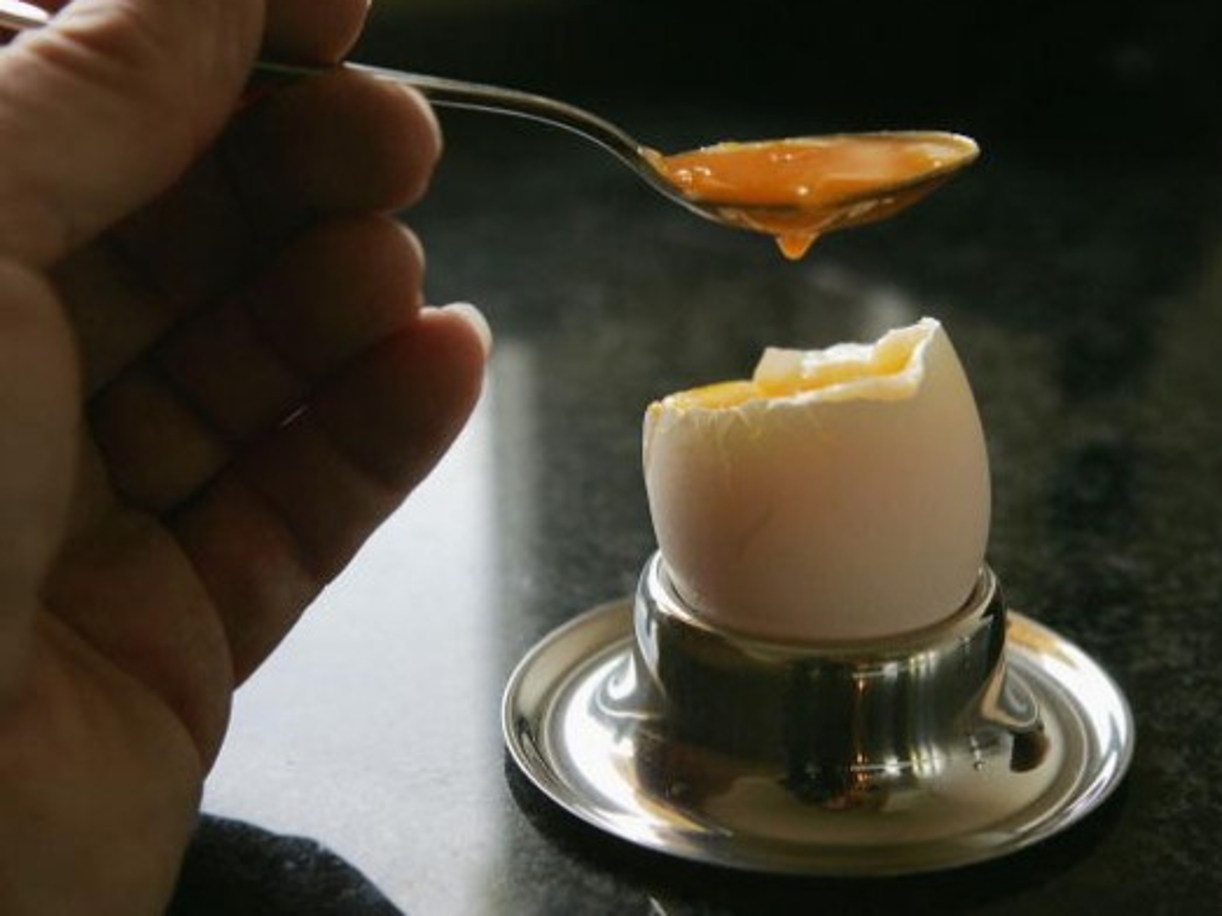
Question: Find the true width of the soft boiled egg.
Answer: 44 mm.

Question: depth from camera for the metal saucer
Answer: 398 mm.

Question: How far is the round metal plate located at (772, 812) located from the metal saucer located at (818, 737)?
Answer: 12 mm.

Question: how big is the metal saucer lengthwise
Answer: 84 mm.

